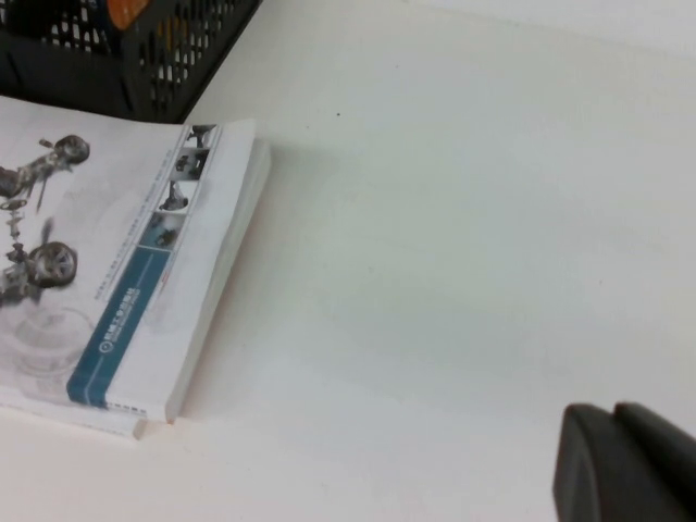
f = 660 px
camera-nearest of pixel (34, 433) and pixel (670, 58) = pixel (34, 433)
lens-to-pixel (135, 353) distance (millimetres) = 347
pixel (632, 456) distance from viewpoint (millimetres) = 94
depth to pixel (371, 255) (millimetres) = 442
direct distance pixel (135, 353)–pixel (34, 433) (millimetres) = 77
